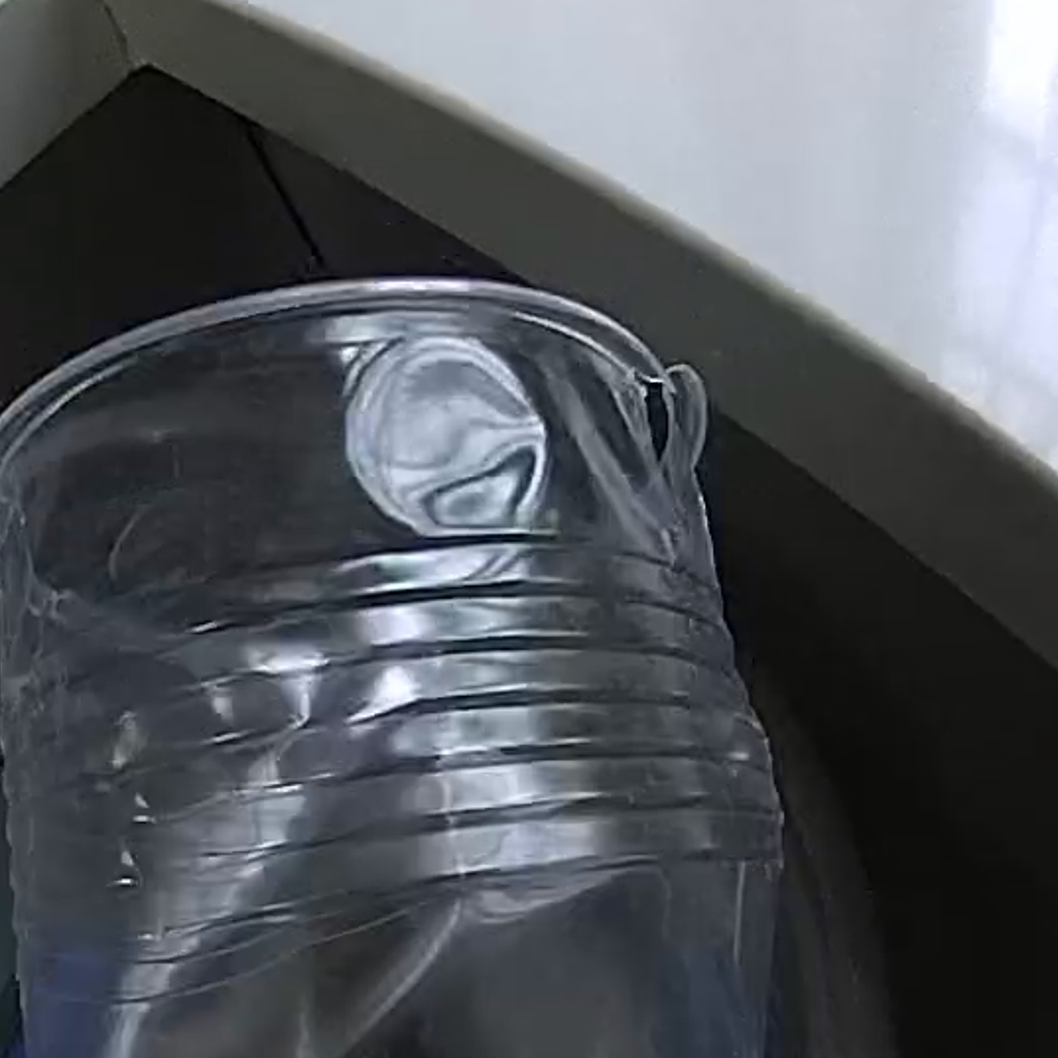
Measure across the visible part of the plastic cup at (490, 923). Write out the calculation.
True size ≈ 6.0 cm
Edge pixels: (19, 975), (775, 892)
Apparent size = √((775 − 19)² + (975 − 892)²) = 761 px
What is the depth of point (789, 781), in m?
0.178
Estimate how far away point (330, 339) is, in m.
0.087
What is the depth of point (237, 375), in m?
0.088
